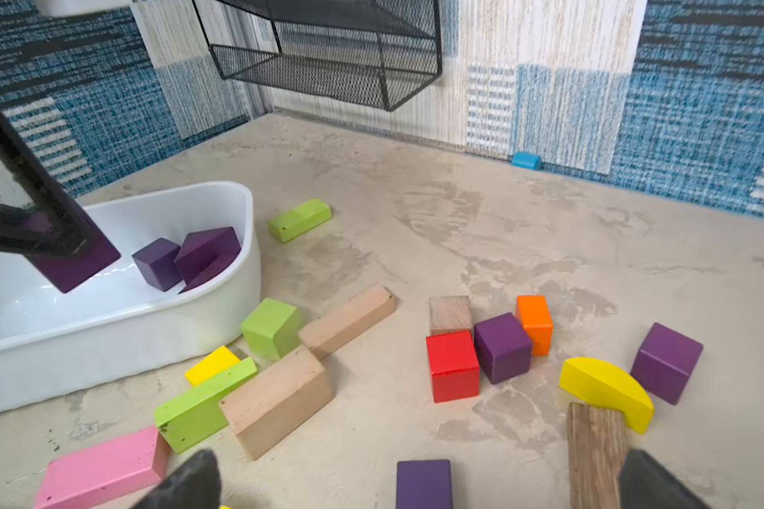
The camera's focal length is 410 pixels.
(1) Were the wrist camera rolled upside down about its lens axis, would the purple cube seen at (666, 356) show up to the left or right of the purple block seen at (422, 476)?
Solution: Left.
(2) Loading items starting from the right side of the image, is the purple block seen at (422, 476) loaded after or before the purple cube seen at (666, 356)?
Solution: After.
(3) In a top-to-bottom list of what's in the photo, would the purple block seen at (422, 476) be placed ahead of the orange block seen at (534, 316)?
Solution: No.
